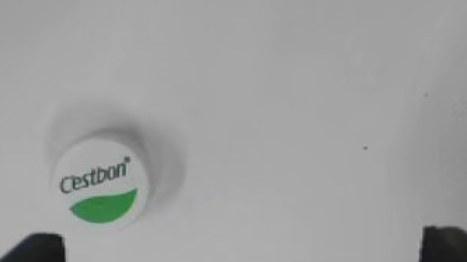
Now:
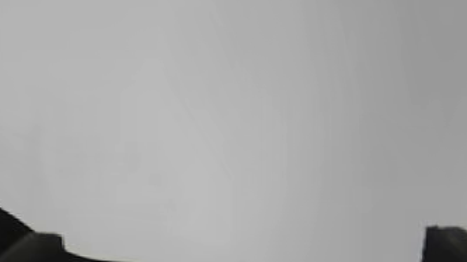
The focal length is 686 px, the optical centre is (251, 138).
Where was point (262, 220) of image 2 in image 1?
out of view
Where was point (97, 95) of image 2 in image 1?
out of view
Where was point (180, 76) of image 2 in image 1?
out of view
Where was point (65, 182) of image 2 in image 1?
out of view
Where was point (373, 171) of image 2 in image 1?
out of view
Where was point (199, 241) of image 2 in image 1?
out of view
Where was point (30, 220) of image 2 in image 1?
out of view
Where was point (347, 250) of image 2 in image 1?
out of view
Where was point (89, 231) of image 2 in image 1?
out of view
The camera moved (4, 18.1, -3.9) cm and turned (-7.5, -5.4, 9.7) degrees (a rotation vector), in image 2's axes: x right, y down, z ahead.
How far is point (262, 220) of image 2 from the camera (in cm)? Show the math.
In image 1: out of view, so can't triangulate
Depth ≈ 31.7 cm
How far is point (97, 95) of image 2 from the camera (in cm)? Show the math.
In image 1: out of view, so can't triangulate
Depth ≈ 30.8 cm
